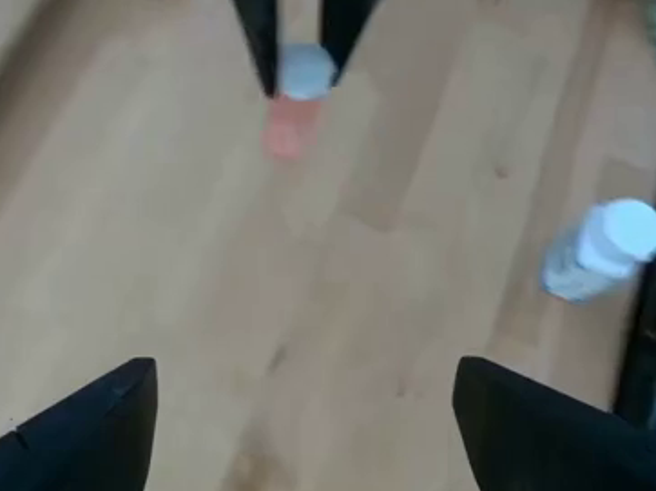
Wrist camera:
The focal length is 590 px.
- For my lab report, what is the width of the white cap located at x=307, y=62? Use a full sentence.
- The span of the white cap located at x=307, y=62 from edge to edge is 2.4 cm.
